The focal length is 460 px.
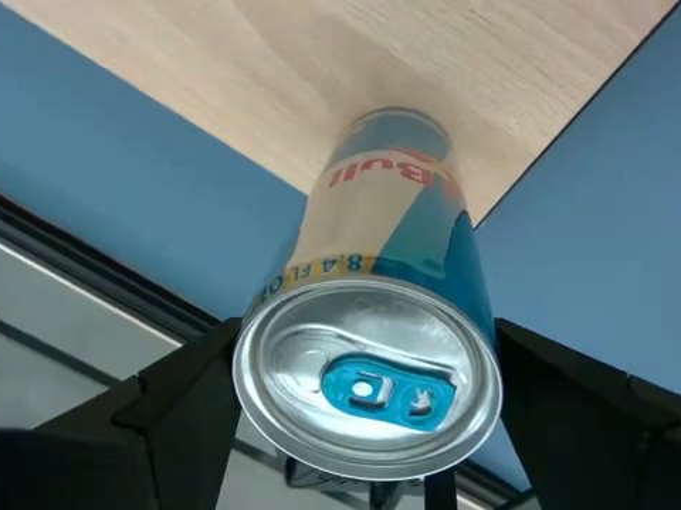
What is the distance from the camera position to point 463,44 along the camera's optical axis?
17.1 centimetres

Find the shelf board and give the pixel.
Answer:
(434, 57)

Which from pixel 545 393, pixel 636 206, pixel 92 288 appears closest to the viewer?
pixel 545 393

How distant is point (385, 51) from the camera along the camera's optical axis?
0.581 ft

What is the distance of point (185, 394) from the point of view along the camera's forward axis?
0.224ft

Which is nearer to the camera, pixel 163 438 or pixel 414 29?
pixel 163 438

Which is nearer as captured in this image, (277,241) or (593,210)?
(593,210)

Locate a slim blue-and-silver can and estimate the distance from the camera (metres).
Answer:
(392, 214), 0.107 metres

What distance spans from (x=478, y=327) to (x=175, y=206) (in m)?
0.235

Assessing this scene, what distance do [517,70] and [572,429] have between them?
0.462 feet

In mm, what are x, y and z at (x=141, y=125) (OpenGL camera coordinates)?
(-113, 74, -256)

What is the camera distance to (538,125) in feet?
0.597

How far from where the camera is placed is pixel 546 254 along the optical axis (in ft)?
0.835

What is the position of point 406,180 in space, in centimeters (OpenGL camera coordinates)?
(1.7, 2.0, -12.3)

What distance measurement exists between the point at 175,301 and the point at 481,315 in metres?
0.270

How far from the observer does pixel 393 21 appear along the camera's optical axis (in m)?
0.172

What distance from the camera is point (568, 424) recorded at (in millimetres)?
76

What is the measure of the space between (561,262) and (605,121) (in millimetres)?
78

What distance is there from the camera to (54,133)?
27.0cm
